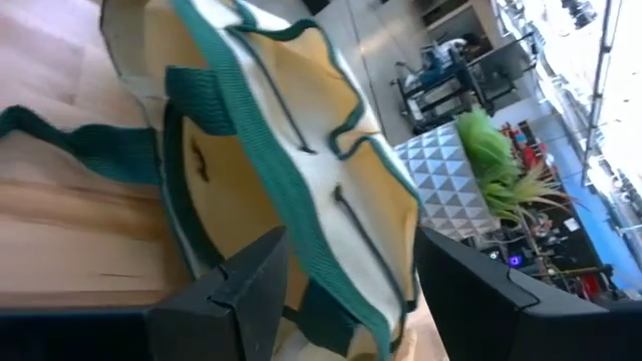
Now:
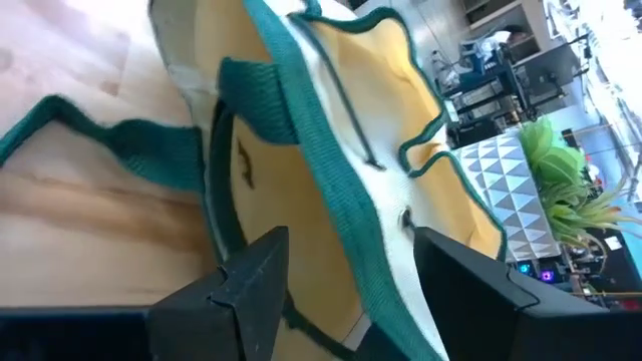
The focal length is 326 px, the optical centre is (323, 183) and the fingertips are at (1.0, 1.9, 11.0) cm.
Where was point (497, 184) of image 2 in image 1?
[438, 169]
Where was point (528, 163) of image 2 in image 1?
[464, 149]
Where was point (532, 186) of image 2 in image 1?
[468, 168]
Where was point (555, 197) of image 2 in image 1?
[489, 177]
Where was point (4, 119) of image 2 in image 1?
out of view
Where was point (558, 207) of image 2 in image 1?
[491, 185]
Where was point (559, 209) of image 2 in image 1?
[491, 187]
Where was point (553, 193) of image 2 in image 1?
[488, 173]
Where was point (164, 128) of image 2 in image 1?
[120, 131]
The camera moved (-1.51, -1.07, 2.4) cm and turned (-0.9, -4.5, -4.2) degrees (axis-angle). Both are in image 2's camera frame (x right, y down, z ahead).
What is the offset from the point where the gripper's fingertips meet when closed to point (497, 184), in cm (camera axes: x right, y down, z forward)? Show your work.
Same point in image 1: (438, 169)
Lens distortion: small
With the camera's turn undone = (438, 169) rotated by (0.9, 4.5, 4.2) degrees = (469, 173)
Parallax in x = 469 − 497 = -28 px
Pixels from centre = 469 − 323 = 146 px
Depth = (focal length × move right − pixels from centre × move ahead) / parallax = (326 × (-1.51) − 146 × 2.4) / (-28) = (-492.26 − 350.4) / (-28) = -842.66 / (-28) = 30.1 cm
Right of the camera = (x − centre x) × depth / focal length = (497 − 323) × 30.1 / 326 = 16.1 cm
Down from the camera = (y − centre y) × depth / focal length = (184 − 183) × 30.1 / 326 = 0.1 cm
From the fingertips = (right, down, depth) − fingertips = (16.1, 0.1, 30.1) − (1.0, 1.9, 11.0) = (15.1, -1.8, 19.1) cm
Between the fingers? no
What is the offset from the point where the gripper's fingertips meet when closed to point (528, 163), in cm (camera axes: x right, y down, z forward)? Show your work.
Same point in image 1: (464, 149)
Lens distortion: small
With the camera's turn undone = (464, 149) rotated by (0.9, 4.5, 4.2) degrees = (498, 154)
Parallax in x = 498 − 528 = -30 px
Pixels from centre = 498 − 323 = 175 px
Depth = (focal length × move right − pixels from centre × move ahead) / parallax = (326 × (-1.51) − 175 × 2.4) / (-30) = (-492.26 − 420) / (-30) = -912.26 / (-30) = 30.4 cm
Right of the camera ≈ 19.3 cm
Down from the camera ≈ -1.9 cm
From the fingertips = (right, down, depth) − fingertips = (19.3, -1.9, 30.4) − (1.0, 1.9, 11.0) = (18.3, -3.8, 19.4) cm
Between the fingers? no
